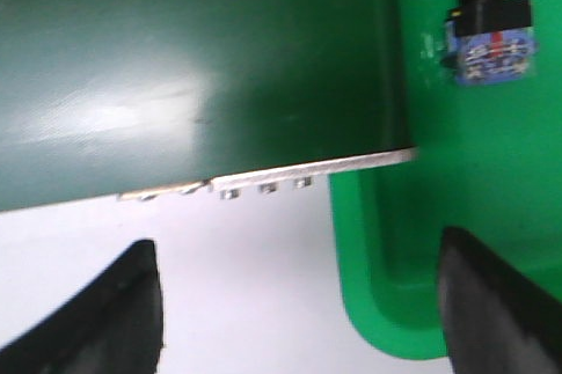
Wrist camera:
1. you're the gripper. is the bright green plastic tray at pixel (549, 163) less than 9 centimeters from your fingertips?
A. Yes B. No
B
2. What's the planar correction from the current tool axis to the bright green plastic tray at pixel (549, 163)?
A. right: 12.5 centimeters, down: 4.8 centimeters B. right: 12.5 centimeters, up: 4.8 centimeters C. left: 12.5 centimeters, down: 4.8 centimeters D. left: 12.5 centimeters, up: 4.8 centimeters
A
